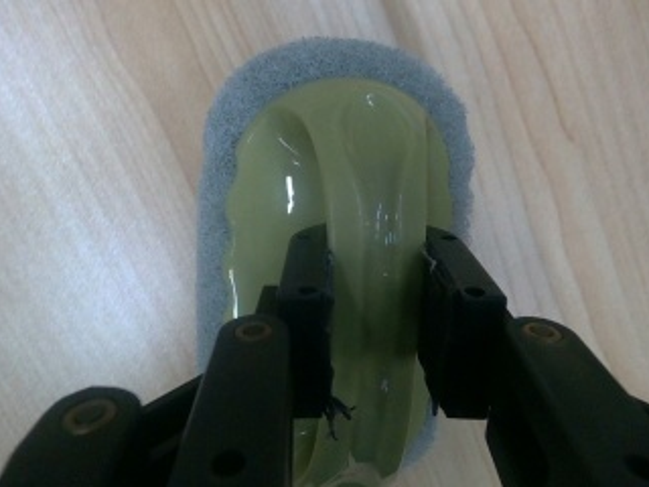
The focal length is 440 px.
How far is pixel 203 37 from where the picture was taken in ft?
0.462

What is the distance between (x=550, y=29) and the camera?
0.546 ft

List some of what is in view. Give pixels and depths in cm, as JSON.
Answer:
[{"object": "scrubber", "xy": [345, 183], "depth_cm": 9.4}]

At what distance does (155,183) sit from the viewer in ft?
0.466

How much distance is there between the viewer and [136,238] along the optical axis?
0.142 m

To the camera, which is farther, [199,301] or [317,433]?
[199,301]

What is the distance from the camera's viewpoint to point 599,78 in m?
0.173

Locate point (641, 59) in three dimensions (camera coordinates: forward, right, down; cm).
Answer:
(17.7, 12.9, -7.5)

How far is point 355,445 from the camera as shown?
96 millimetres

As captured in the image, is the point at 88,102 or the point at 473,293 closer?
the point at 473,293

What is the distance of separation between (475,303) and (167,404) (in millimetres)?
52

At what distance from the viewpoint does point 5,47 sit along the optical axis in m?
0.129

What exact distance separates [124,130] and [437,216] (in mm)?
99

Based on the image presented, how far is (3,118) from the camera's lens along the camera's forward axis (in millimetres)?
131

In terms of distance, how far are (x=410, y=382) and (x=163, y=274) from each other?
8.9 centimetres

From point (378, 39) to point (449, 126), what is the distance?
0.040m

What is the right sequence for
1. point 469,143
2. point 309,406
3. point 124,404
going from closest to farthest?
point 124,404 → point 309,406 → point 469,143

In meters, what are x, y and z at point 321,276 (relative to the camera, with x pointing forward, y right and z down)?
(0.081, -0.001, 0.006)
